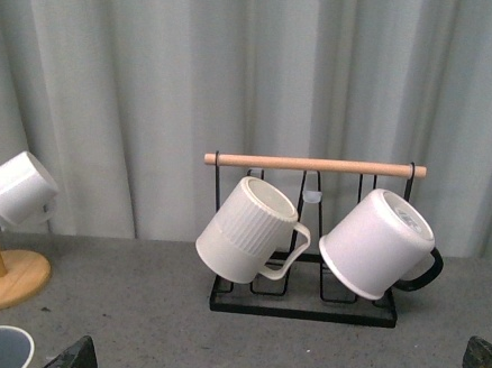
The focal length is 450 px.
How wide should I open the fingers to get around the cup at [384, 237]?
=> 10.8 cm
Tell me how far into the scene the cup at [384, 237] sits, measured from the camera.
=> 44.1 cm
